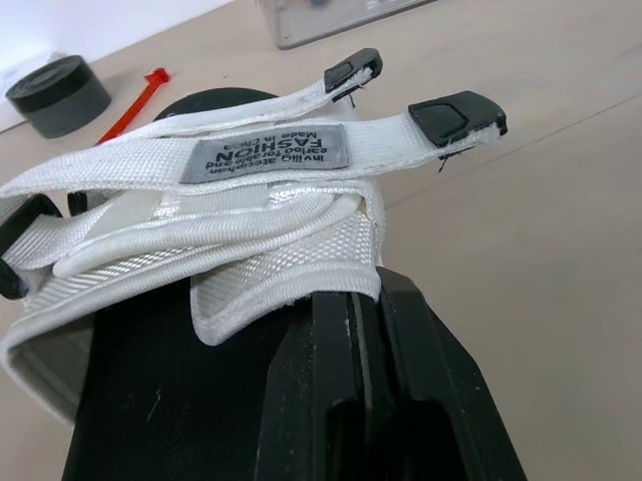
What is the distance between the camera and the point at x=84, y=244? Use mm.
Estimated at 100 millimetres.
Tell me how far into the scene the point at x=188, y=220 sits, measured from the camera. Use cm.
Close to 9.4 centimetres.
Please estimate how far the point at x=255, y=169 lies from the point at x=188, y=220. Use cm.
Somewhere around 2.2 centimetres.
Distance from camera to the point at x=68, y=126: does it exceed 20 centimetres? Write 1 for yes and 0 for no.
1
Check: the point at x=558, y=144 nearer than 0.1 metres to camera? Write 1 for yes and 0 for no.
0
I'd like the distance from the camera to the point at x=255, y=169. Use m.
That's 0.104 metres.
